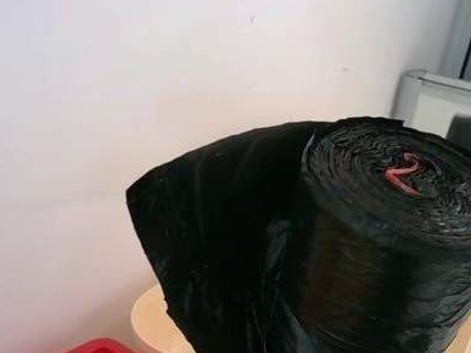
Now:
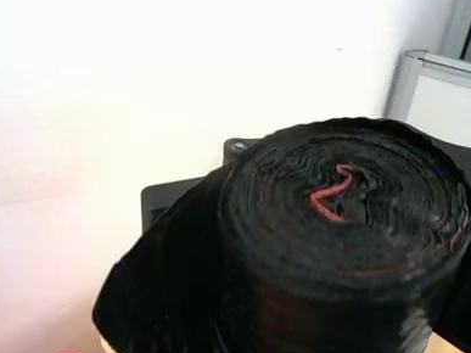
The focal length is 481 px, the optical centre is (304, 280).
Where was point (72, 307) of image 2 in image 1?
[105, 301]
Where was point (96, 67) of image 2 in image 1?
[131, 88]
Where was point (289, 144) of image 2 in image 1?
on the gripper
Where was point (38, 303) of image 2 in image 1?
[76, 294]
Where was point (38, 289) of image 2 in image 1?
[77, 281]
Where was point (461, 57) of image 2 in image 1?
[461, 77]
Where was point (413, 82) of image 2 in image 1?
[414, 100]
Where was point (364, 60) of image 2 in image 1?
[367, 80]
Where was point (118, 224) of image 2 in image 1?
hidden
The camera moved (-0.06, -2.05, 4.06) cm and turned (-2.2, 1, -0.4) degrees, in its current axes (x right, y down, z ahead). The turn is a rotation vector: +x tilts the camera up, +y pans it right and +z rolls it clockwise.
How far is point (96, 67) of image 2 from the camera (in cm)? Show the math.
In image 1: (131, 88)
Lens distortion: small
With the camera's turn undone = (131, 88) rotated by (2.2, -1, 0.4) degrees = (120, 64)
Shift in x = 120 - 96 = 24 px
Pixels from centre = 120 - 304 = -184 px
Depth = (focal length * move right - pixels from centre * move ahead) / shift = (481 * (-0.06) - (-184) * 4.06) / 24 = (-28.86 - (-747.04)) / 24 = 718.18 / 24 = 29.9 cm
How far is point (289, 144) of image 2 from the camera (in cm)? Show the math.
In image 1: it moves with the camera, so can't triangulate
Depth: about 8.8 cm
